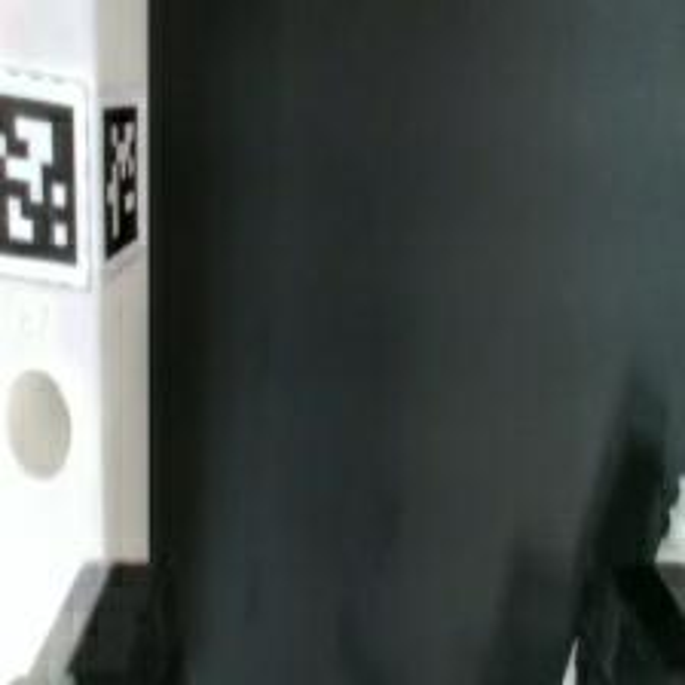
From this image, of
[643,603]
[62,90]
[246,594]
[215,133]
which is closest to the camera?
[643,603]

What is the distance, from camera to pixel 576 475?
6.07 inches

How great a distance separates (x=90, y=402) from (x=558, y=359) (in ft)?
0.43

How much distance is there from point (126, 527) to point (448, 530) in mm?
96

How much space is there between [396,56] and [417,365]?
51 mm

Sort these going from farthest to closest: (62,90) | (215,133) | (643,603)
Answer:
(215,133) → (62,90) → (643,603)

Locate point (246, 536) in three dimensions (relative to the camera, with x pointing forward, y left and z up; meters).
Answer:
(0.154, 0.032, -0.036)

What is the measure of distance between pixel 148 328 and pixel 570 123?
126 millimetres

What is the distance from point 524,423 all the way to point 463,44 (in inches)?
2.65

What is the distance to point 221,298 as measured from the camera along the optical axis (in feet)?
0.47

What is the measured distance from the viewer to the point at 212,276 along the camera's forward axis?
0.14m

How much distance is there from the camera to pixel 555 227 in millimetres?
143

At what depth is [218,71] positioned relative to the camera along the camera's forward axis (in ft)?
0.44

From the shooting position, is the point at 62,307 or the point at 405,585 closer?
the point at 62,307

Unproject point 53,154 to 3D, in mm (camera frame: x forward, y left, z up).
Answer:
(105, 64, 22)

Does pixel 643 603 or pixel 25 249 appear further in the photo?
pixel 25 249

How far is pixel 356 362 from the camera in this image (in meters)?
0.15

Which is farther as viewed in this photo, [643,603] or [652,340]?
[652,340]

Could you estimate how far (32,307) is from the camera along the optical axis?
0.11m

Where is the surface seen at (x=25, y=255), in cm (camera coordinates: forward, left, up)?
(10.8, 7.2, 1.0)

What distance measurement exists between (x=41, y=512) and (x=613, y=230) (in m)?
0.16

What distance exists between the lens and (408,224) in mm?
141

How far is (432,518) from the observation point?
0.15m
